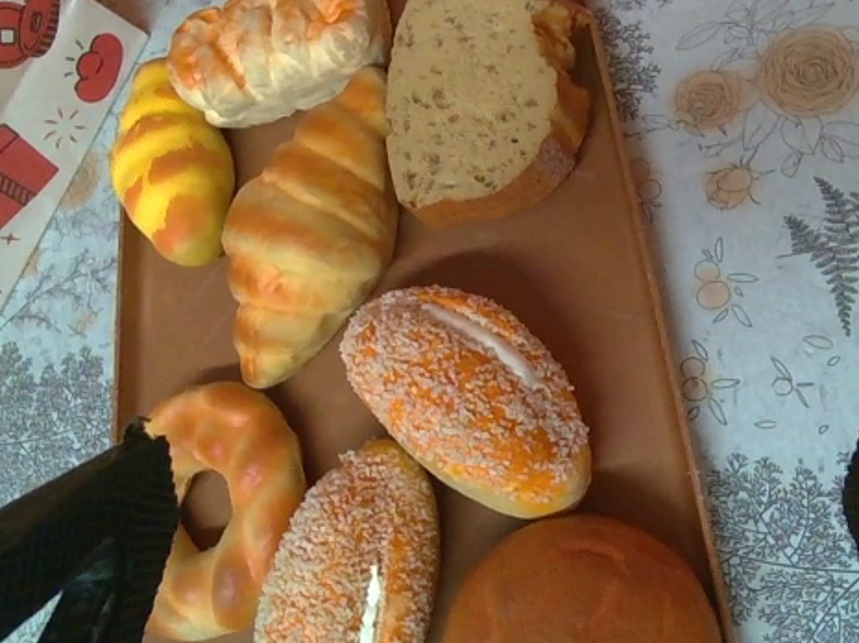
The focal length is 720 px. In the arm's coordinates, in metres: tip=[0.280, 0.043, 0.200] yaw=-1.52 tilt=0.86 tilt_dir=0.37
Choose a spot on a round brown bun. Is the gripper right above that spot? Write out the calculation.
Round brown bun: at (579, 594)
Spot straight below the gripper: (687, 473)
Error right in the picture ≈ -0.032 m
Error up in the picture ≈ -0.035 m
Picture right, in the arm's axes = (cos(yaw), sin(yaw)) = (cos(-1.52), sin(-1.52)) = (0.051, -0.999)
Picture up, in the arm's axes = (-sin(yaw), cos(yaw)) = (0.999, 0.051)
Move = error right × picture right + error up × picture up = -0.032 × (0.051, -0.999) + (-0.035) × (0.999, 0.051) = (-0.037, 0.030) m
Goal = tip + move = (0.280, 0.043) + (-0.037, 0.030) = (0.243, 0.073) m
Length of the move = √((-0.037)² + 0.030²) = 0.048 m
Lined up (within 0.02 m)? 0.048 ≥ 0.02, so no
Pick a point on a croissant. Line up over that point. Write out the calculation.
Croissant: at (311, 233)
Spot straight below the gripper: (687, 473)
Error right in the picture ≈ -0.134 m
Error up in the picture ≈ 0.094 m
Picture right, in the arm's axes = (cos(yaw), sin(yaw)) = (cos(-1.52), sin(-1.52)) = (0.051, -0.999)
Picture up, in the arm's axes = (-sin(yaw), cos(yaw)) = (0.999, 0.051)
Move = error right × picture right + error up × picture up = -0.134 × (0.051, -0.999) + 0.094 × (0.999, 0.051) = (0.087, 0.139) m
Goal = tip + move = (0.280, 0.043) + (0.087, 0.139) = (0.367, 0.182) m
Length of the move = √(0.087² + 0.139²) = 0.164 m
Lined up already (within 0.02 m)? 0.164 ≥ 0.02, so no
